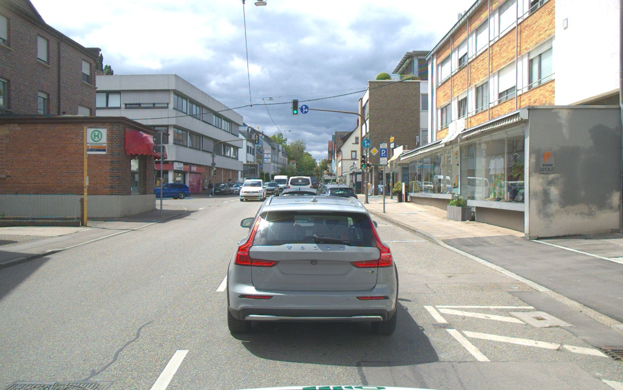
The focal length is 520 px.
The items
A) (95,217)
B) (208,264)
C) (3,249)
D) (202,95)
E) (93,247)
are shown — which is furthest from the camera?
(202,95)

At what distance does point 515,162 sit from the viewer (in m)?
16.5

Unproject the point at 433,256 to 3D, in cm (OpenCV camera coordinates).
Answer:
(272, 143, 1210)

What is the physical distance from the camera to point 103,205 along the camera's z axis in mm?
22904

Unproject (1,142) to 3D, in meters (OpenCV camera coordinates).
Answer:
(-13.79, -2.04, 22.91)

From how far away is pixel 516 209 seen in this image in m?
16.0

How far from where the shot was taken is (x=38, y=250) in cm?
1296

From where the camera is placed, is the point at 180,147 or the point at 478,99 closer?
the point at 478,99

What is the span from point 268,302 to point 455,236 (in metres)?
11.1

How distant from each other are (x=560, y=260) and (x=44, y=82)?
28.3 m

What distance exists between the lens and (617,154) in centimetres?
1419

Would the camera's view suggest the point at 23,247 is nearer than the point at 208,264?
No

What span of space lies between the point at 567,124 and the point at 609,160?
1.47 metres

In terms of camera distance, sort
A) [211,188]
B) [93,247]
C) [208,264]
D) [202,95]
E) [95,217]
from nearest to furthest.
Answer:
[208,264], [93,247], [95,217], [211,188], [202,95]

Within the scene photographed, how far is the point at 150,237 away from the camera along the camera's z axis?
53.7 feet

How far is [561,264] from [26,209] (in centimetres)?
2153

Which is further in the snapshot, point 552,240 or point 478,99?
point 478,99

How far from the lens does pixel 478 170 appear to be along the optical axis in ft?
65.1

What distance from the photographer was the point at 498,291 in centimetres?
829

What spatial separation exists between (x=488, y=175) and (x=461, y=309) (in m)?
13.6

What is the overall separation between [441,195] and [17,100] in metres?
21.6

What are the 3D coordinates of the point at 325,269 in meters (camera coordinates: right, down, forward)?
(0.09, 0.71, 5.00)

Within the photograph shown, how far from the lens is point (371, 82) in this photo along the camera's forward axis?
52.1 meters
